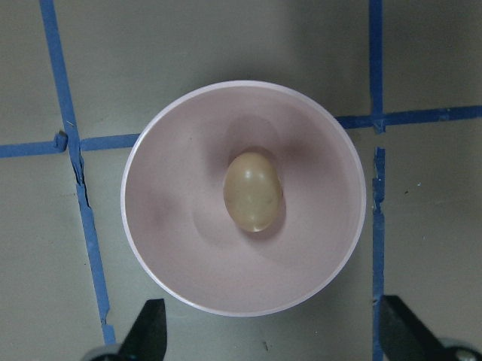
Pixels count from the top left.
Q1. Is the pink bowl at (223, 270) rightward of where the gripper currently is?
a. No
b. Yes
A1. a

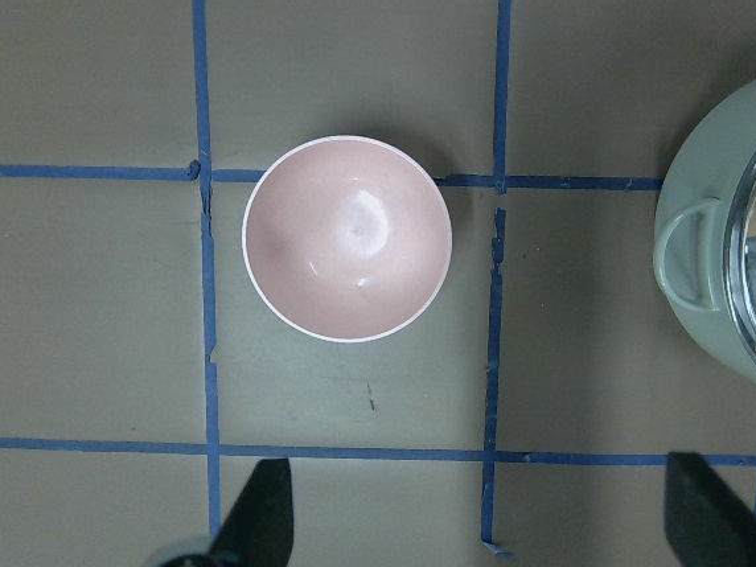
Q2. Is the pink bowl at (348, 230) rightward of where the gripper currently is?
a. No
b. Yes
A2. a

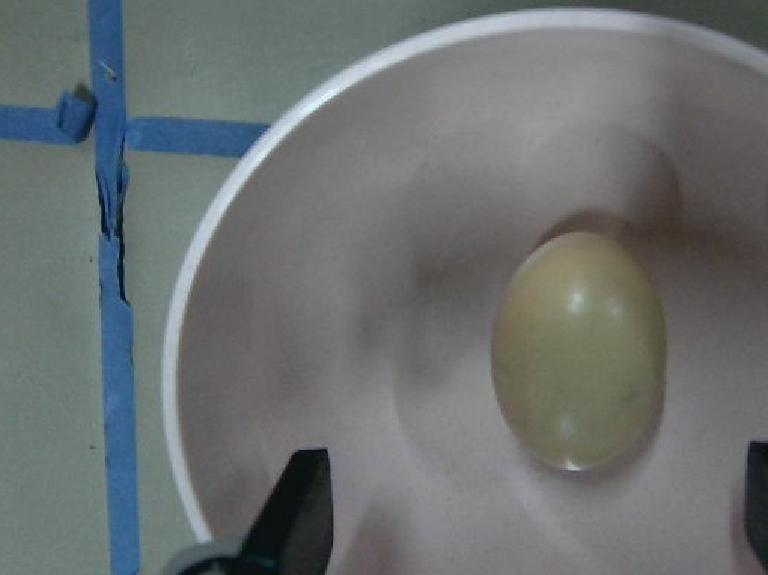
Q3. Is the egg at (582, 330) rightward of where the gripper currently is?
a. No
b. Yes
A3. b

